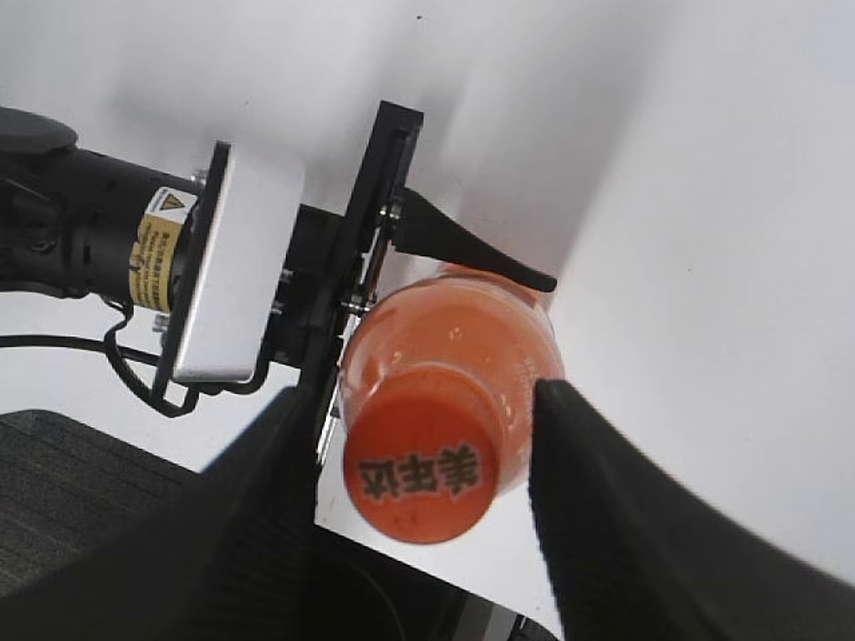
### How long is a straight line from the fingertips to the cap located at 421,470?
0.7 cm

